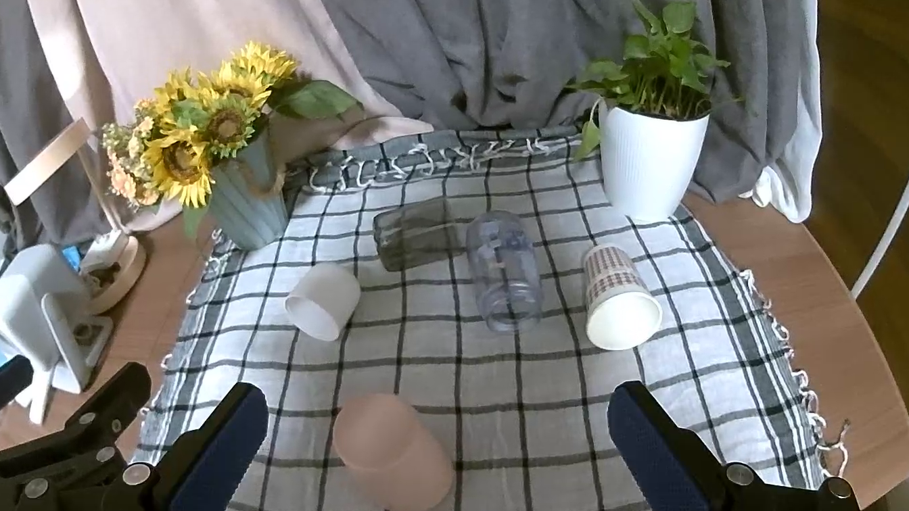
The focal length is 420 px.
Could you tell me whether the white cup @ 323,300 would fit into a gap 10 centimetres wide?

yes

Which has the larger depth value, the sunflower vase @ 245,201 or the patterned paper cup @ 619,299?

the sunflower vase

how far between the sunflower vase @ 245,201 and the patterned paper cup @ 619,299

about 46.6 centimetres

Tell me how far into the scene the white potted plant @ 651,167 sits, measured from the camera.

about 42.9 centimetres

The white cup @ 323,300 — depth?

about 40.5 centimetres

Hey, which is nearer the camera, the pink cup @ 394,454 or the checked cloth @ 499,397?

the pink cup

